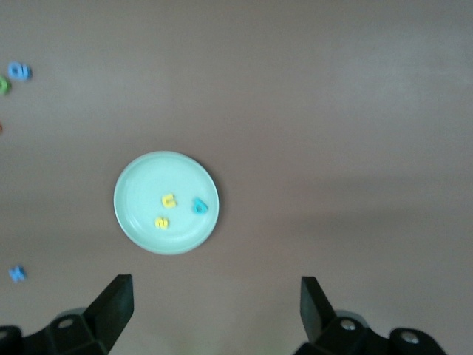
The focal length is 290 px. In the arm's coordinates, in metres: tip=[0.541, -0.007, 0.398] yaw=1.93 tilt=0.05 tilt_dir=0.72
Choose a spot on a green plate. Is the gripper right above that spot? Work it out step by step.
Green plate: at (140, 193)
Where the gripper would land: (227, 175)
Error right in the image ≈ -0.169 m
Error up in the image ≈ -0.032 m
Image right, in the arm's axes = (cos(yaw), sin(yaw)) = (cos(1.93), sin(1.93)) = (-0.352, 0.936)
Image up, in the arm's axes = (-sin(yaw), cos(yaw)) = (-0.936, -0.352)
Move = error right × image right + error up × image up = -0.169 × (-0.352, 0.936) + (-0.032) × (-0.936, -0.352) = (0.089, -0.147) m
Goal = tip + move = (0.541, -0.007) + (0.089, -0.147) = (0.630, -0.154) m
Distance to move = √(0.089² + (-0.147)²) = 0.172 m
Lined up (within 0.02 m)? 0.172 ≥ 0.02, so no
